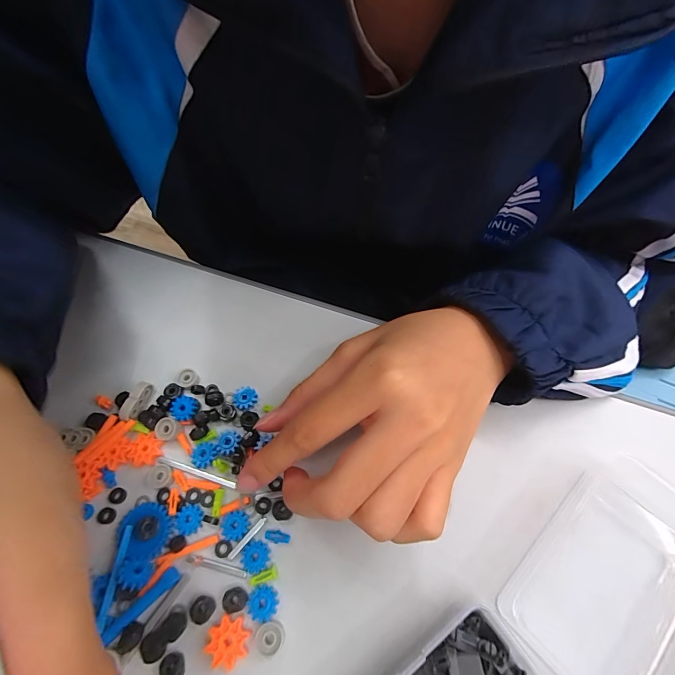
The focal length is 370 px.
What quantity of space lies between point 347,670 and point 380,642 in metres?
0.017

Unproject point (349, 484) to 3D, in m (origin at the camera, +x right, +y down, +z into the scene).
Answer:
(0.005, 0.055, 0.139)

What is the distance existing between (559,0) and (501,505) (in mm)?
221

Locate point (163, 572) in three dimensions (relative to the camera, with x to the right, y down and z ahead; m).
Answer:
(-0.081, 0.110, 0.174)

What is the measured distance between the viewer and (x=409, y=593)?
169 mm

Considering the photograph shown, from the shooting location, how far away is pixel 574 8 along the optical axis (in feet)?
0.470

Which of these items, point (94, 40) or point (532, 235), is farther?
point (532, 235)

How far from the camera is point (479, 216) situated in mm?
231

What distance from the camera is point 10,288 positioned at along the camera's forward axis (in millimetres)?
158

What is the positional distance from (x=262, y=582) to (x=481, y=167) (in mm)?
242

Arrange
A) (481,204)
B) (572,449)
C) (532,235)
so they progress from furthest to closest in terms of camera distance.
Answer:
1. (532,235)
2. (481,204)
3. (572,449)

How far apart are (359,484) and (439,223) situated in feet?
0.545

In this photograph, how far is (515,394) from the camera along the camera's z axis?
7.51 inches

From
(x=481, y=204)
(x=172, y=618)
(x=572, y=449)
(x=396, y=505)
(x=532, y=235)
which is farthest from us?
(x=532, y=235)

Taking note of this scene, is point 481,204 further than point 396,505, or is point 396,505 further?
point 481,204

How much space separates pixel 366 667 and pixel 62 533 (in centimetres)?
13.5

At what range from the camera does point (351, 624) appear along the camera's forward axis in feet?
0.540

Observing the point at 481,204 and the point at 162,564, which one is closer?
the point at 162,564

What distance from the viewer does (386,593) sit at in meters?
0.170

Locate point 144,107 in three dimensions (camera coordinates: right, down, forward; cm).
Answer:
(-11.1, -13.2, 21.5)

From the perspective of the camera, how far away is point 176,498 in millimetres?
190

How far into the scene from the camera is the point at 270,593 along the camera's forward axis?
0.170 metres

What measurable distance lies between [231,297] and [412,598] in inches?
8.05
